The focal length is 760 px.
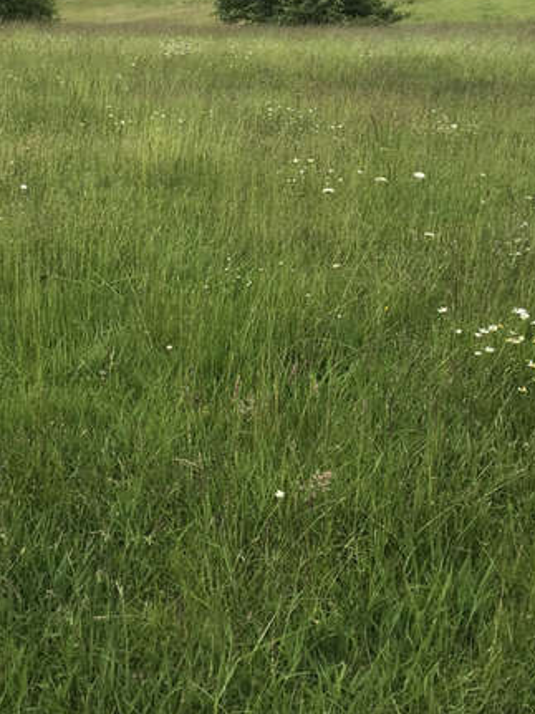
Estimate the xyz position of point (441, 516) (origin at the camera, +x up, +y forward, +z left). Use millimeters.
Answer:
(-523, 2586, -580)

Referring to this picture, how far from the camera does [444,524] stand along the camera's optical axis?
8.49 feet

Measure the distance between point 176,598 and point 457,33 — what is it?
18735 mm

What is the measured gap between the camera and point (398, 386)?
3305 mm

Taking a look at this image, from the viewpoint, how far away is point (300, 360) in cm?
359

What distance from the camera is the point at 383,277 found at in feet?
14.2

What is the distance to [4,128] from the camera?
7335 mm

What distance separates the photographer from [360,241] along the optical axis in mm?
4873

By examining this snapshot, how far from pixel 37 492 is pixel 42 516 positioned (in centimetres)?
16

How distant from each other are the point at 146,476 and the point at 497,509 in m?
1.23

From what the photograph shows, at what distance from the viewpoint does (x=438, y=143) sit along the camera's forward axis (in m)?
7.34

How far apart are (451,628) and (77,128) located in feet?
21.8

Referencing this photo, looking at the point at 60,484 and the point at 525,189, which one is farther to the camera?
the point at 525,189

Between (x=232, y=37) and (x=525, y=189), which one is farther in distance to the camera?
(x=232, y=37)

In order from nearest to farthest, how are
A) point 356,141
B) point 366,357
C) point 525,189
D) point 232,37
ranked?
point 366,357 < point 525,189 < point 356,141 < point 232,37

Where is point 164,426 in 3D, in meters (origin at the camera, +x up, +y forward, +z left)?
(-0.26, 2.95, 0.39)

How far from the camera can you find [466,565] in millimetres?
2368

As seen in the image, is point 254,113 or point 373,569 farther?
point 254,113

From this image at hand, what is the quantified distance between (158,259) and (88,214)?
0.98 m

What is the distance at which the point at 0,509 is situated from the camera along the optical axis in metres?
2.55

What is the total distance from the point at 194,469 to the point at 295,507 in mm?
401

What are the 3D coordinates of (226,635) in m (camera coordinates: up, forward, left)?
(-0.74, 2.12, 0.11)

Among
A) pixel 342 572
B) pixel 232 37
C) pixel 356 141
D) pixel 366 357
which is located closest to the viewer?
pixel 342 572
